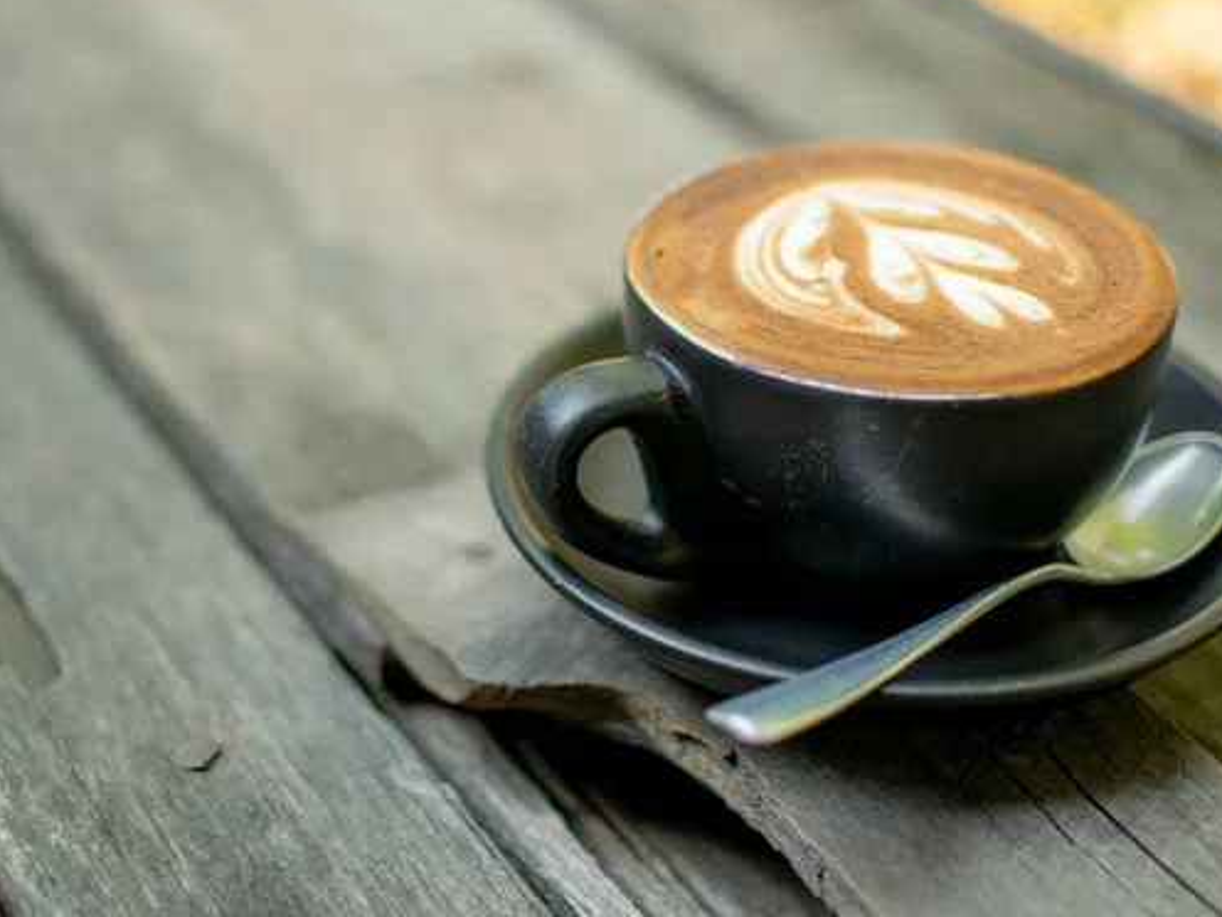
Input: What is the maximum extent of the black ceramic cup at pixel [843, 432] in centimetres? Answer in a sentence.
Output: I'd put the black ceramic cup at pixel [843, 432] at 11.5 cm.
Input: What is the length of the coffee foam at its widest or tallest, whichever is longer in centimetres? Tell me briefly.
Output: 10.1 cm or so.
Input: If I'm looking through this camera, how far away is the spoon handle at pixel [861, 669] in centimetres? Tell me briefly.
Output: Close to 38.6 cm.
Input: distance camera the coffee foam
In centimetres, please. Tell me briefly.
Output: Somewhere near 43.4 cm.
